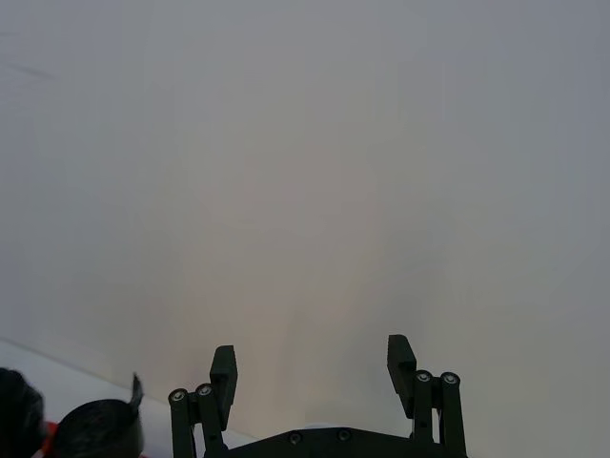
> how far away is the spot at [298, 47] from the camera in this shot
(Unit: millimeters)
Close to 225 mm.
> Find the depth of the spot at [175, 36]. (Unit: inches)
9.8 in.
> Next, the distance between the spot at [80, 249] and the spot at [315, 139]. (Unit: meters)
Somewhere around 0.275 m.
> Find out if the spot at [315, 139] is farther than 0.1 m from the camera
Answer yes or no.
yes
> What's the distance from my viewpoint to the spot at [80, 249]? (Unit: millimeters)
Looks like 373 mm.
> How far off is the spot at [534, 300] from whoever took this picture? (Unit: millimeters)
The camera is 240 mm from the spot at [534, 300].
